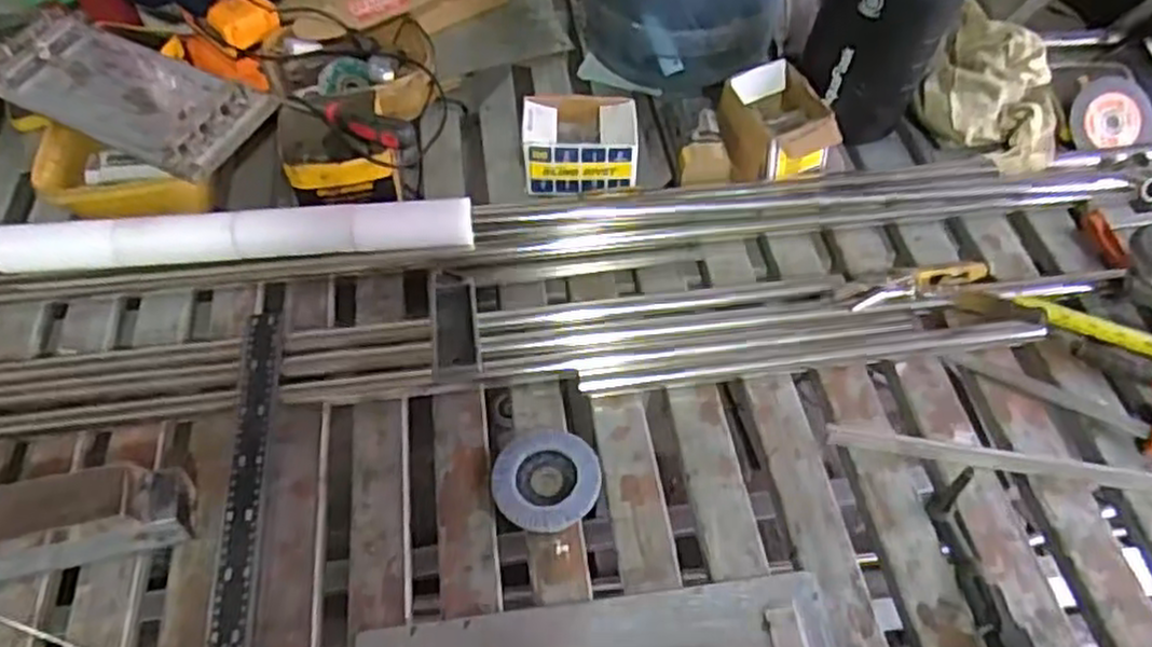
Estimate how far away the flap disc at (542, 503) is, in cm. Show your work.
Edges: (490, 480), (602, 480)
Real span ~ 10.3 cm
Apparent span = 602 - 490 = 112 px
Focal length ~ 800 px
Distance = focal length * real span / apparent span = 800 * 10.3 / 112 = 73.6 cm
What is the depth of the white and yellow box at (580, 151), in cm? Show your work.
Edges: (522, 145), (639, 145)
Real span ~ 13.9 cm
Apparent span = 639 - 522 = 117 px
Distance = focal length * real span / apparent span = 800 * 13.9 / 117 = 95.0 cm
